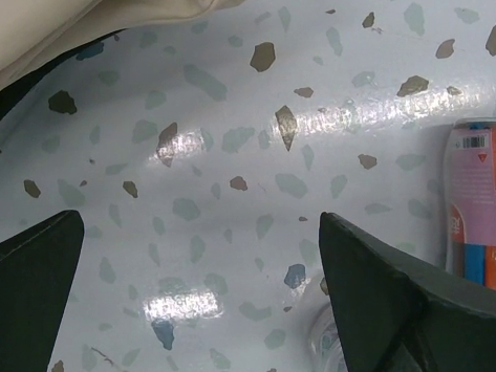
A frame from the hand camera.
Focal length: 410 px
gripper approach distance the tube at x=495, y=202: 34 millimetres
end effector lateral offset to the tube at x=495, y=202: 144 millimetres to the right
